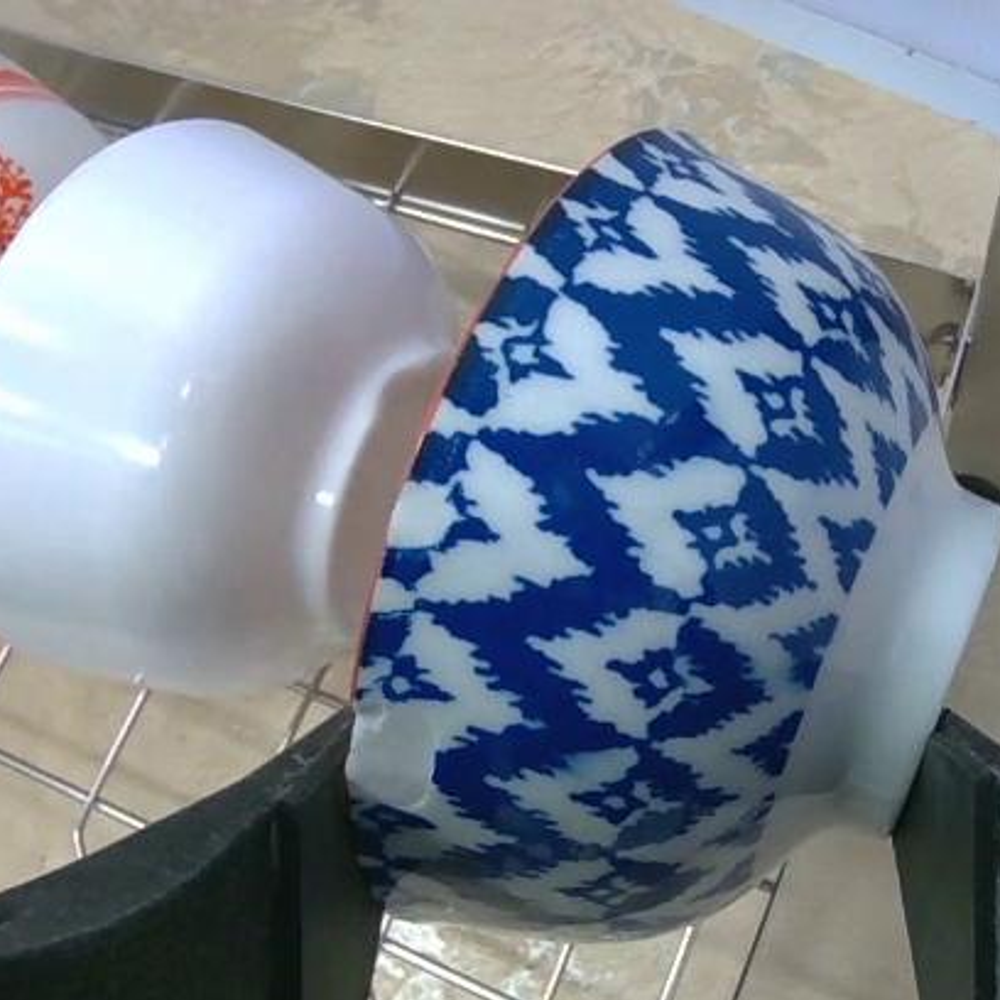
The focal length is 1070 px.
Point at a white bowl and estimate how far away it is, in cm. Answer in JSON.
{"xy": [214, 319], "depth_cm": 16.6}
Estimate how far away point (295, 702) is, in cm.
28.4
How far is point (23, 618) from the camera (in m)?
0.178
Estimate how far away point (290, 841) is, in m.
0.098
